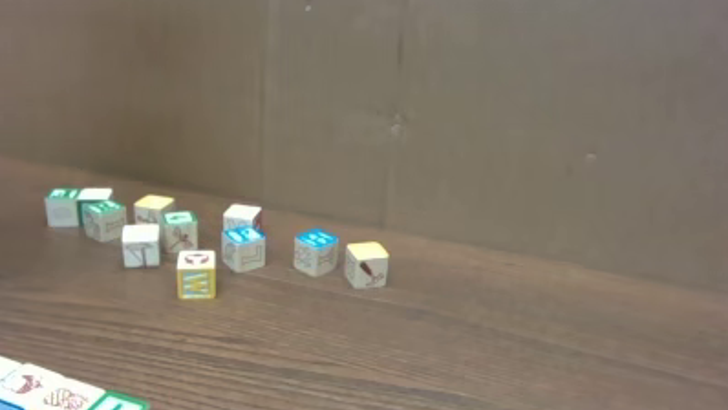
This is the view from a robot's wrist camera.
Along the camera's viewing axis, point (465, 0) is 22.2 in out.
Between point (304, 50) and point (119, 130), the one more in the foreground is point (304, 50).
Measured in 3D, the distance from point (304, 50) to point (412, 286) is 10.7 in.
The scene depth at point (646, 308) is 21.1 in.
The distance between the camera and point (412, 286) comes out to 21.3 in.
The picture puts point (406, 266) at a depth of 22.7 in.
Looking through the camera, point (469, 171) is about 24.2 in away.
